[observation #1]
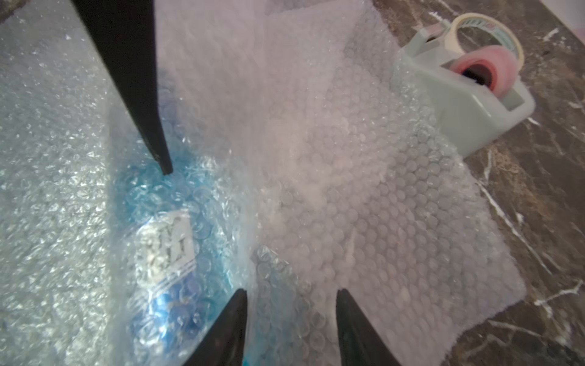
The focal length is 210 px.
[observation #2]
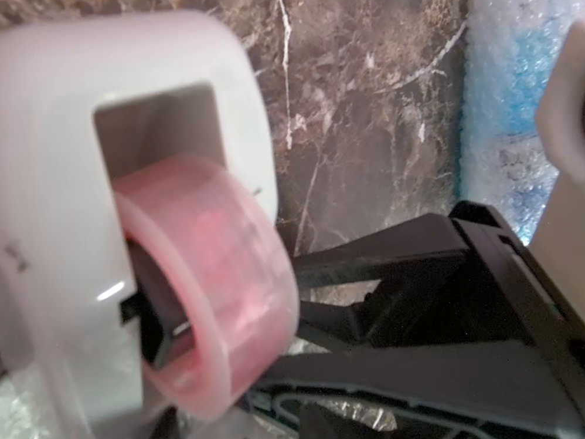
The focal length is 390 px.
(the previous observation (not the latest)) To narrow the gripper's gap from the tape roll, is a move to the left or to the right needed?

Right

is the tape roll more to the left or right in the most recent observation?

Left

